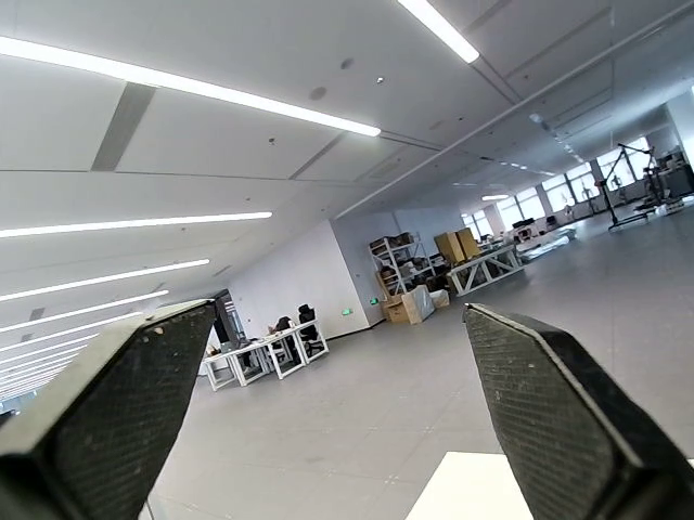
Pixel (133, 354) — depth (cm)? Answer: 6.3
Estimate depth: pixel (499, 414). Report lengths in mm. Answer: 82
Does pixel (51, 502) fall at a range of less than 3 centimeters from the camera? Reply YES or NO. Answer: NO
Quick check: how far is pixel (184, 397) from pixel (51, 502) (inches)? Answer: 1.4
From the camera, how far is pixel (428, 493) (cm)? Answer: 48.0
